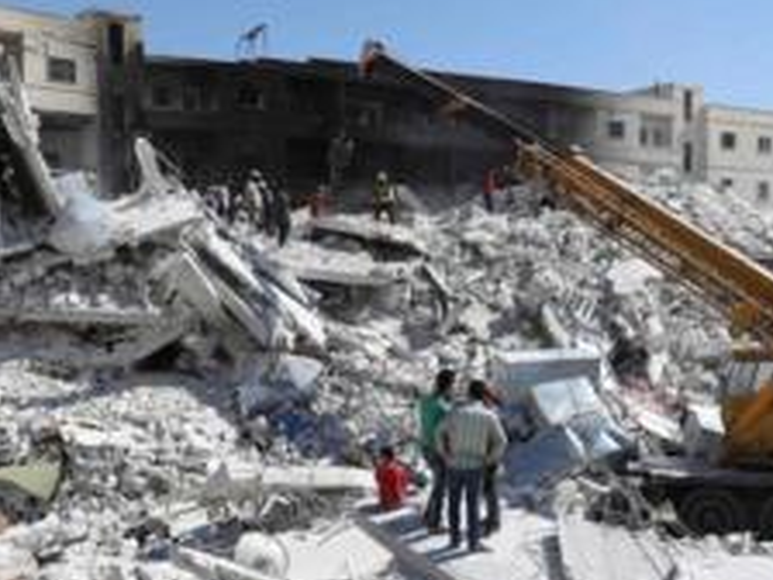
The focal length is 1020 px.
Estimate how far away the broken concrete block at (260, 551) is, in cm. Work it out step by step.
Edges: (233, 546), (290, 567)
True size ≈ 39.3 cm
Size in pixels = √((290 - 233)² + (567 - 546)²) = 61 px
Depth = focal length × true size / size in pixels = 1020 × 39.3 / 61 = 657.1 cm
